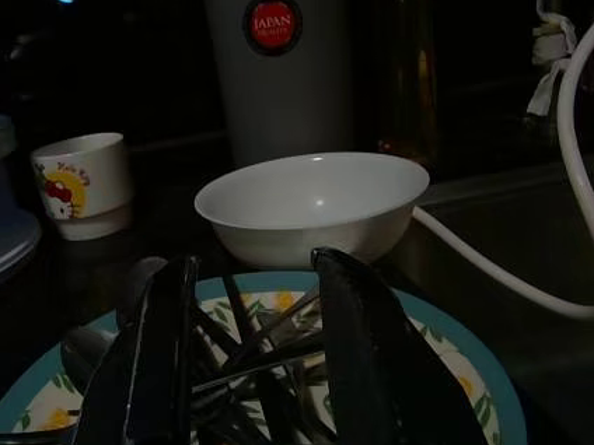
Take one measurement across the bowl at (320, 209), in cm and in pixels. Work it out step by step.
Physical size ≈ 12.4 cm
Edges: (210, 221), (415, 199)
Apparent size = √((415 − 210)² + (221 − 199)²) = 206 px
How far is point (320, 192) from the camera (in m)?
0.44
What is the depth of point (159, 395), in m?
0.07
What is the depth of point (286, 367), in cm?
24.4
